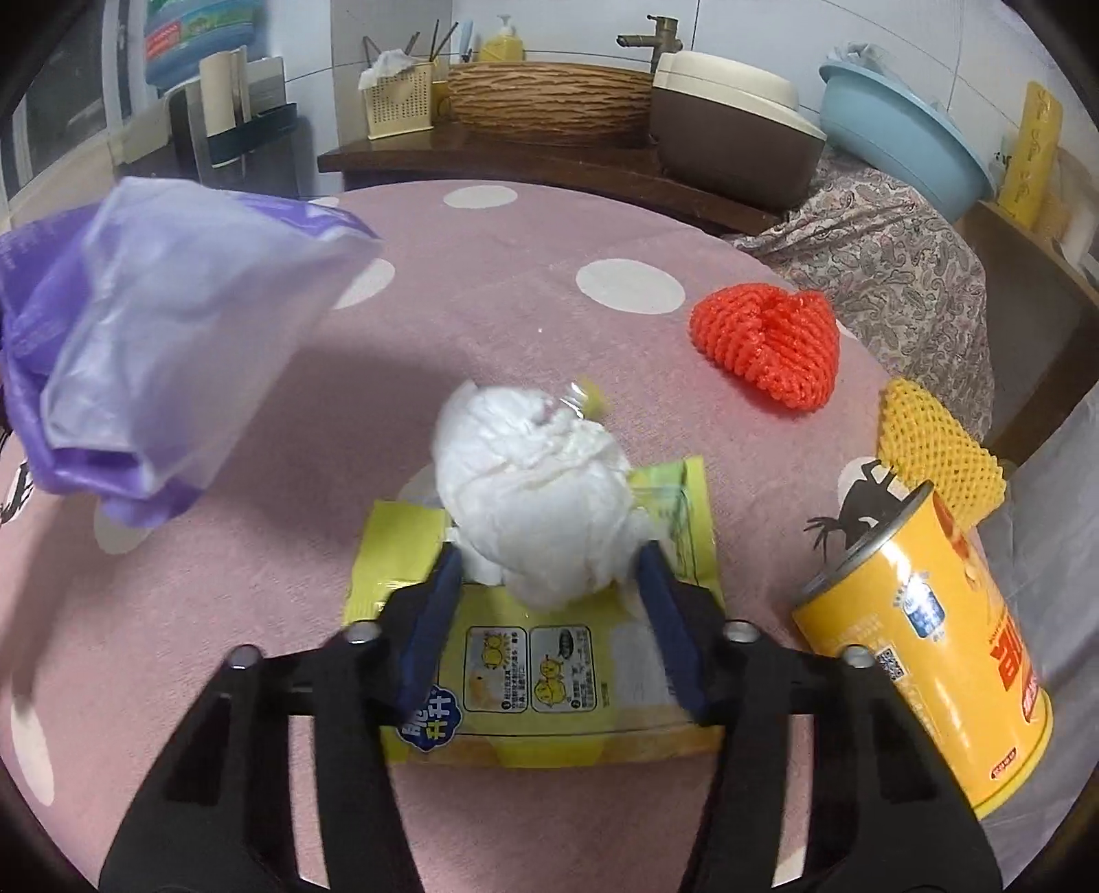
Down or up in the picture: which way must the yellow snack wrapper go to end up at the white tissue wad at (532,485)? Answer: up
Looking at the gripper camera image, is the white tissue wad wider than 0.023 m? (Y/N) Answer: Y.
